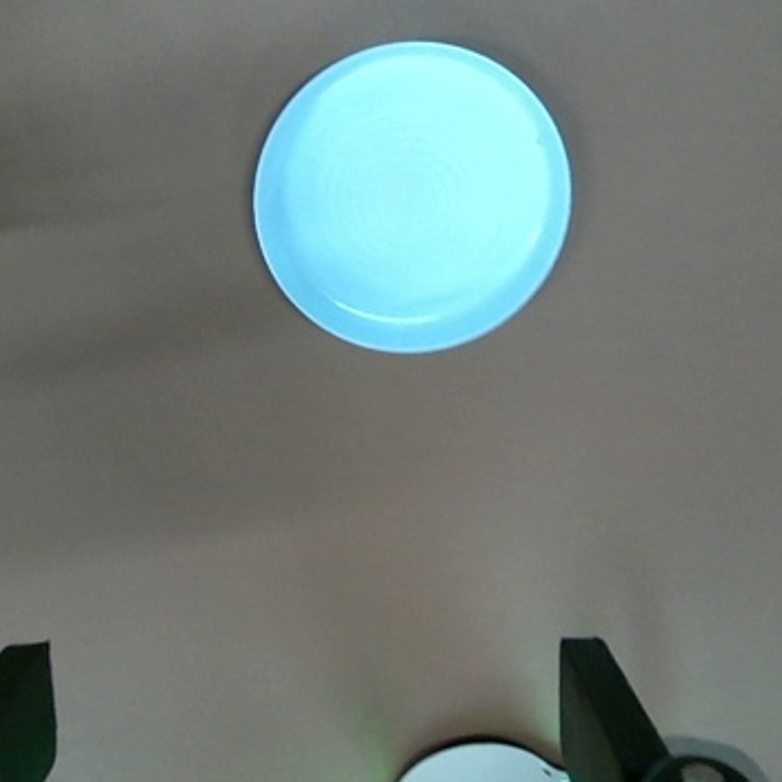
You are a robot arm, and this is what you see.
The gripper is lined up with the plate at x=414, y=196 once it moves 5 cm to the right and 11 cm up.
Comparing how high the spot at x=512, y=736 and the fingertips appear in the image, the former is lower.
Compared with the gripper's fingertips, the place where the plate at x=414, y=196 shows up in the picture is higher.
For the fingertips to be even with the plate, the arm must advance 37 cm.
